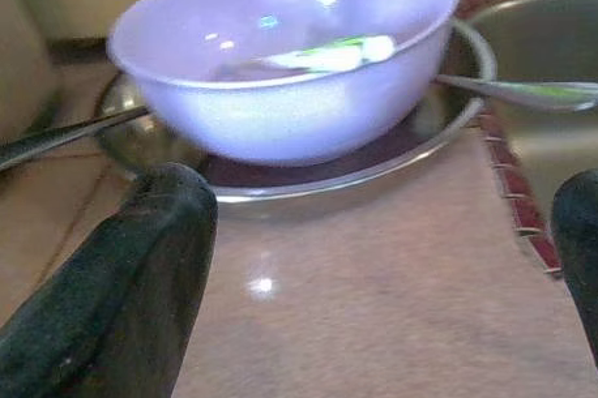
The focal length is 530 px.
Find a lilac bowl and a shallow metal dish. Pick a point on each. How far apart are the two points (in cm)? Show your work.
Lilac bowl: pixel (235, 12), depth ≈ 27.2 cm
Shallow metal dish: pixel (250, 191), depth ≈ 19.1 cm
Gap across the image ≈ 9.4 cm
Depth gap = 27.2 − 19.1 = 8.1 cm
Distance = √(gap across the image² + depth gap²) = √(9.4² + 8.1²) = 12.4 cm
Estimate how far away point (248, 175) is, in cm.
22.7
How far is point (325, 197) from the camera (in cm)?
22.3
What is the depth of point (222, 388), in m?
0.162
